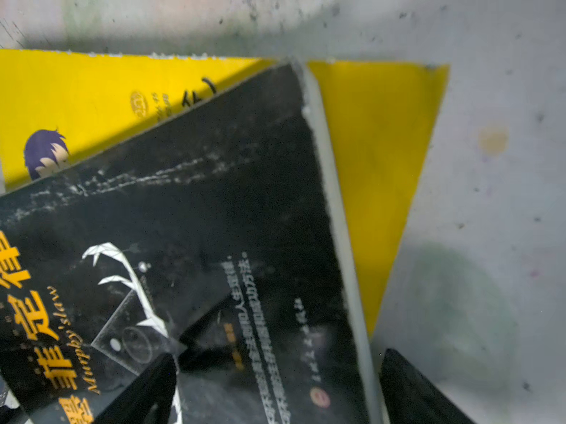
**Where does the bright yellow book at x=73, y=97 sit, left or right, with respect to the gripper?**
left

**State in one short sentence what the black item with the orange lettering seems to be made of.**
It seems to be made of paper with a glossy cover.

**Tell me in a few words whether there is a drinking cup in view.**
No, no cup is visible.

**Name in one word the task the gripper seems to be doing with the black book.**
Grasping

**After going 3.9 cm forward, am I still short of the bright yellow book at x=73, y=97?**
yes

